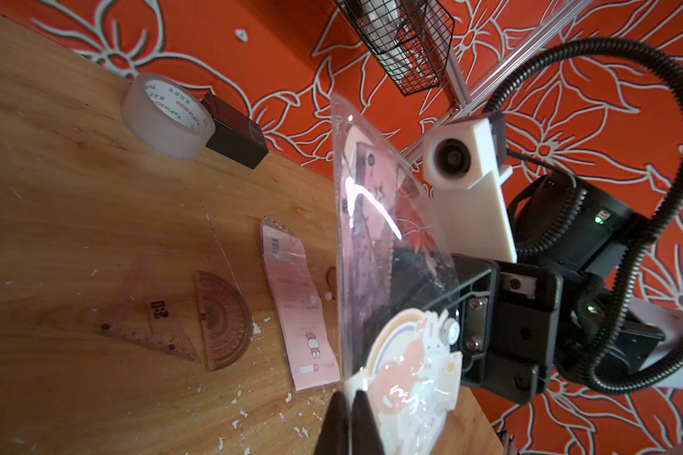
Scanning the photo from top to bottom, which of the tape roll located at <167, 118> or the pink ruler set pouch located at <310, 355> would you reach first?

the tape roll

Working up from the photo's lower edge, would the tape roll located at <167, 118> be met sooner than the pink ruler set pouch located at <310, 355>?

no

